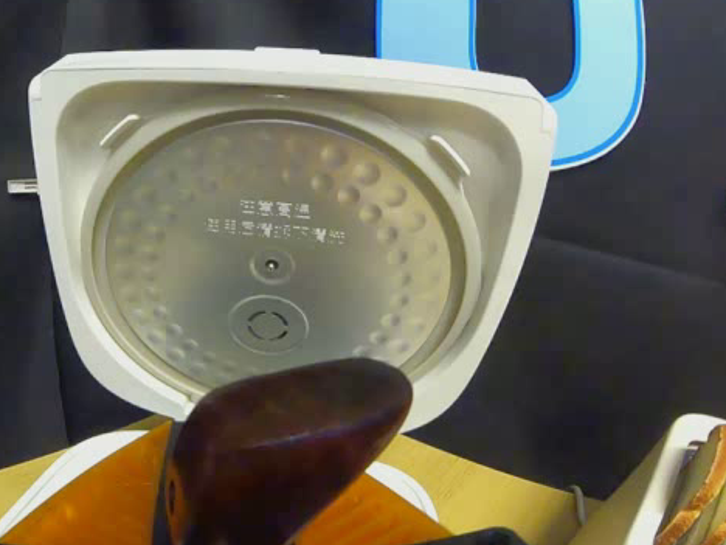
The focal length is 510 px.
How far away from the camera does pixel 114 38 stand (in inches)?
21.68

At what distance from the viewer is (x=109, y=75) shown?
0.170m

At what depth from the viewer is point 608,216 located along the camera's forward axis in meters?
0.436

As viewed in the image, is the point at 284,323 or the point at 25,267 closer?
the point at 284,323

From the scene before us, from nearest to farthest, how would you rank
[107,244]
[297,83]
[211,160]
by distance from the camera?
[297,83] → [211,160] → [107,244]

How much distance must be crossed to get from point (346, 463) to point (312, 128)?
15.7 cm

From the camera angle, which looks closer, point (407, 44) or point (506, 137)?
point (506, 137)

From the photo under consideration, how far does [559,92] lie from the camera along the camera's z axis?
0.418 meters

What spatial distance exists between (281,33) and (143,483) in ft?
1.783

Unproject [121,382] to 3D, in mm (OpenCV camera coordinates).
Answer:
(-144, 83, 278)

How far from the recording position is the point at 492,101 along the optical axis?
0.177 m

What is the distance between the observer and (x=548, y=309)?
1.591 ft

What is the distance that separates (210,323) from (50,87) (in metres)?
0.164

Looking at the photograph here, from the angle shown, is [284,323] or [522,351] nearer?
[284,323]

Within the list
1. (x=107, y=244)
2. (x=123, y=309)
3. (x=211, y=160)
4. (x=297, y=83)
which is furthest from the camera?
(x=123, y=309)

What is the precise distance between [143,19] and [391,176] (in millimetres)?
566

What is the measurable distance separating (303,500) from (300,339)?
0.636 ft

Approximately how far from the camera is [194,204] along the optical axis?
0.219 m

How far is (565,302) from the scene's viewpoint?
1.559 feet

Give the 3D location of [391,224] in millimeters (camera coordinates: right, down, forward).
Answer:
(13, -24, 222)

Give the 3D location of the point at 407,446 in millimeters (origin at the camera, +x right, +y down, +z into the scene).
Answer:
(60, 216, 520)

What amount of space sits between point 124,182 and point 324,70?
0.113 metres

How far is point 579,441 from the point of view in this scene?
1.657 feet
